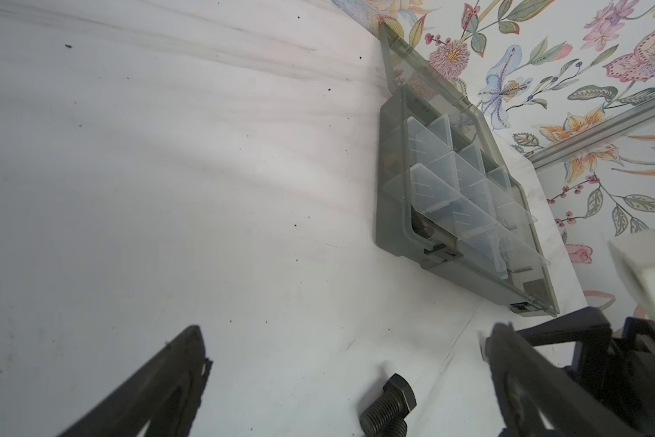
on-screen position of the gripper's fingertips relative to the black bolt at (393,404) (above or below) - Above.
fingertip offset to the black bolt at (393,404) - 3.2 centimetres to the right, 13.8 centimetres down, 5.3 centimetres forward.
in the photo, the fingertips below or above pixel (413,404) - Above.
